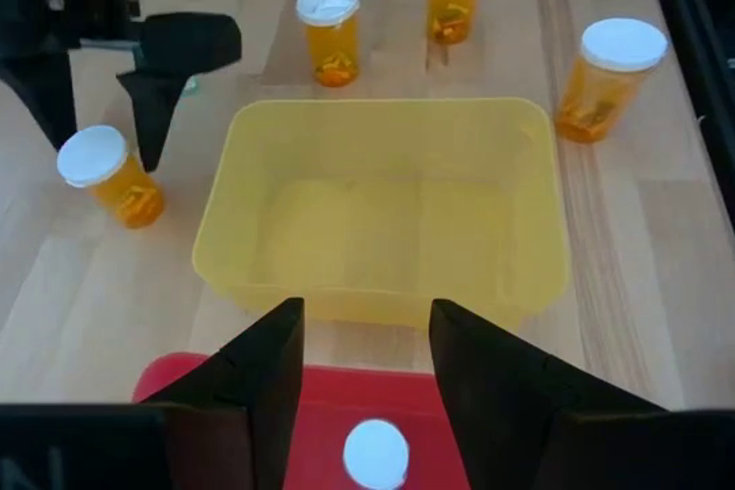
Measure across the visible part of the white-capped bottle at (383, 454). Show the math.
Actual size: about 2.7 cm
Endpoints: (343, 454), (409, 454)
Apparent size = 409 - 343 = 66 px
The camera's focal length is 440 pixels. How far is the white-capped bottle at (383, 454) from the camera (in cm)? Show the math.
Depth = focal length * actual size / apparent size = 440 * 2.7 / 66 = 18.0 cm
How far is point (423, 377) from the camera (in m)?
0.194
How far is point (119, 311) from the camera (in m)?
0.301
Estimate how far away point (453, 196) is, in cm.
30.5
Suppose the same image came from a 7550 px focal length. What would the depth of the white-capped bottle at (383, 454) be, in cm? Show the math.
Depth = focal length * actual size / apparent size = 7550 * 2.7 / 66 = 308.9 cm
